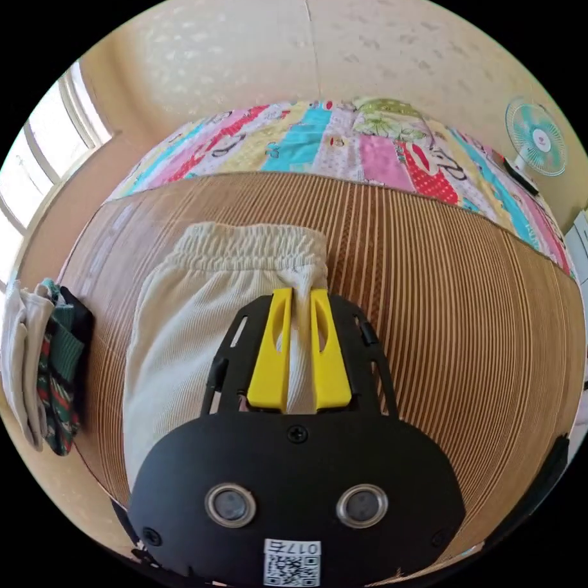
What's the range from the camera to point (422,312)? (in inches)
Approximately 7.2 inches
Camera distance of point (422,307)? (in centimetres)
Approximately 18.5 centimetres
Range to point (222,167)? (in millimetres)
Approximately 357 millimetres
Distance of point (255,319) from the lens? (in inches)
Approximately 3.7 inches
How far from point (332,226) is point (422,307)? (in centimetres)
Approximately 16.4 centimetres
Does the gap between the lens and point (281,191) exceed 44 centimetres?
No
